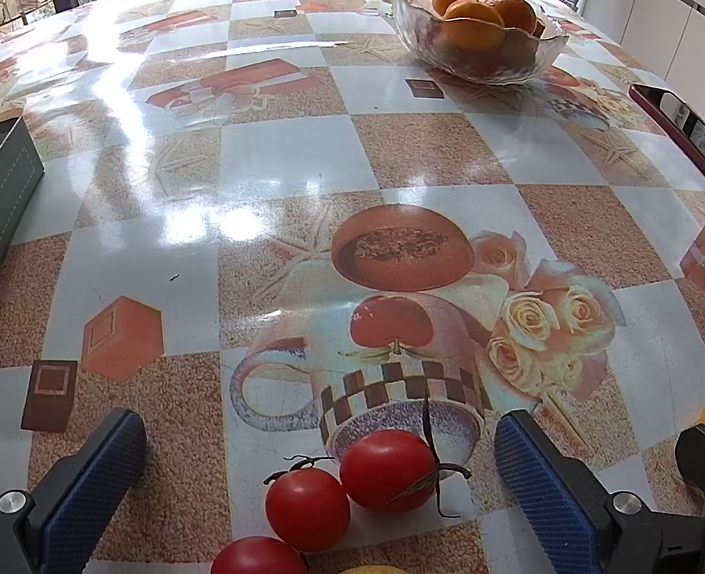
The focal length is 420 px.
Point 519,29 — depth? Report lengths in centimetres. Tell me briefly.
Close to 19.5 cm.
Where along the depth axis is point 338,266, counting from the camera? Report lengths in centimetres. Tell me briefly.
14.7 cm.
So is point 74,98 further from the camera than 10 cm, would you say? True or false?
true
